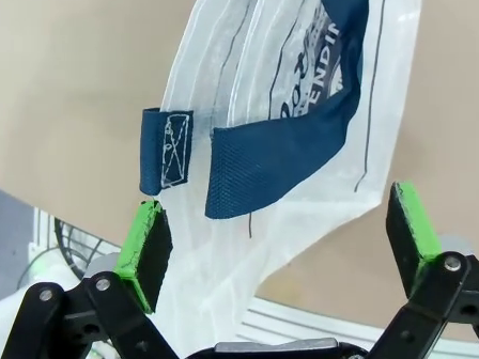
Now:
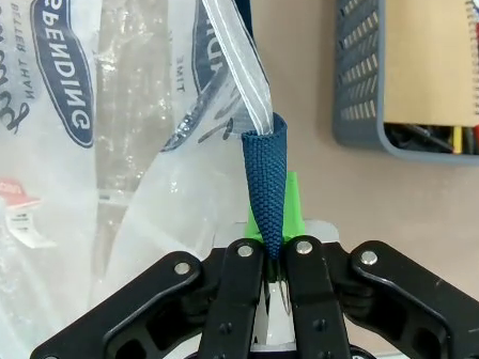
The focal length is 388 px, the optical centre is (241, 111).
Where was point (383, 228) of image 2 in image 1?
[473, 218]
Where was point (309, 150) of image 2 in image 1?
[411, 133]
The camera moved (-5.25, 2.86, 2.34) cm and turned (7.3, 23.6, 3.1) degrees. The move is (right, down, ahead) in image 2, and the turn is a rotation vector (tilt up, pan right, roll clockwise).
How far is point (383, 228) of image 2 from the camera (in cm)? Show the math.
In image 1: (473, 218)
Lens distortion: too large to triangulate
Depth ≈ 36.8 cm
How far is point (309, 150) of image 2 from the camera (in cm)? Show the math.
In image 1: (411, 133)
Lens distortion: too large to triangulate
Depth ≈ 37.2 cm
